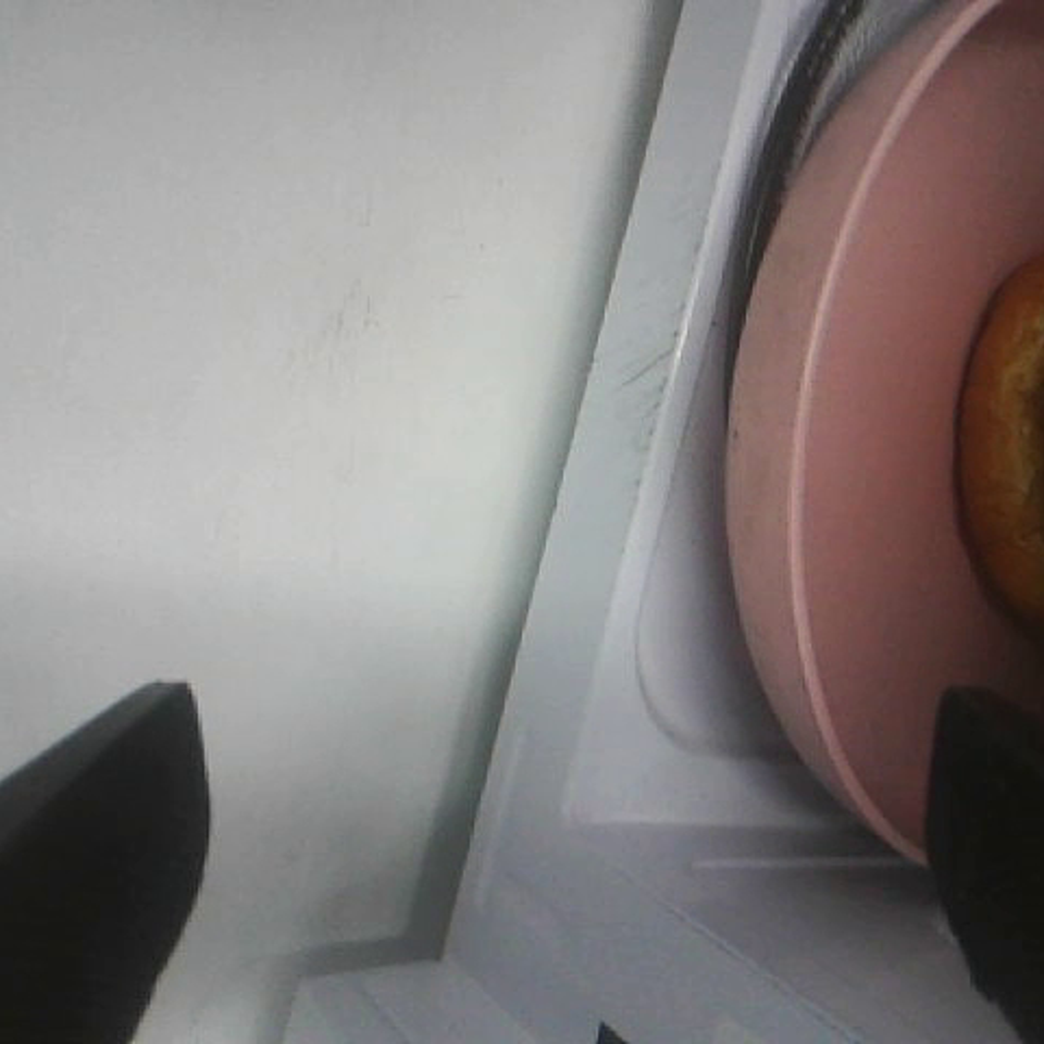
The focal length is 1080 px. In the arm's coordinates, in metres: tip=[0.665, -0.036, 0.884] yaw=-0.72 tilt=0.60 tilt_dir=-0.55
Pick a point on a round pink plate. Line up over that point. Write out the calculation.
Round pink plate: pixel (1021, 125)
Spot straight below the gripper: (210, 497)
Offset right in the picture ~ 0.184 m
Offset up in the picture ~ 0.076 m
Picture right, in the arm's axes = (cos(yaw), sin(yaw)) = (cos(-0.72), sin(-0.72)) = (0.752, -0.659)
Picture up, in the arm's axes = (-sin(yaw), cos(yaw)) = (0.659, 0.752)
Move = offset right * picture right + offset up * picture up = 0.184 * (0.752, -0.659) + 0.076 * (0.659, 0.752) = (0.188, -0.064) m
Goal = tip + move = (0.665, -0.036) + (0.188, -0.064) = (0.853, -0.100) m
Length of the move = sqrt(0.188**2 + (-0.064)**2) = 0.199 m
Lined up before moving (within 0.02 m)? 0.199 >= 0.02, so no
